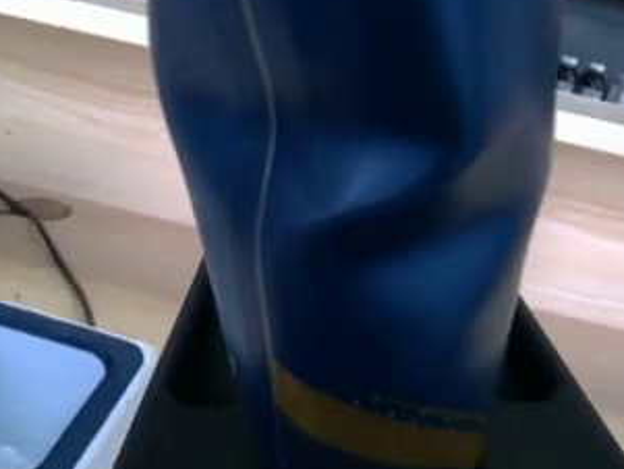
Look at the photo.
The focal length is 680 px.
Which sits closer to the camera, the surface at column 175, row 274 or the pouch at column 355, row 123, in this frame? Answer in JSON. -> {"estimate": "pouch at column 355, row 123"}
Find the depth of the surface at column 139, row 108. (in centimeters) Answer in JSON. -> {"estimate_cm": 55.6}
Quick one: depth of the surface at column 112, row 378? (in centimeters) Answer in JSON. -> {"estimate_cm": 26.8}
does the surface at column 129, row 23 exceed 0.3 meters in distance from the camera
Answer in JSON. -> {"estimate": true}
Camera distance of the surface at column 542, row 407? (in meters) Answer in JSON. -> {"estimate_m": 0.080}
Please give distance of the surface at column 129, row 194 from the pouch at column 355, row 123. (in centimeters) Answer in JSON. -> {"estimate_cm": 56.0}
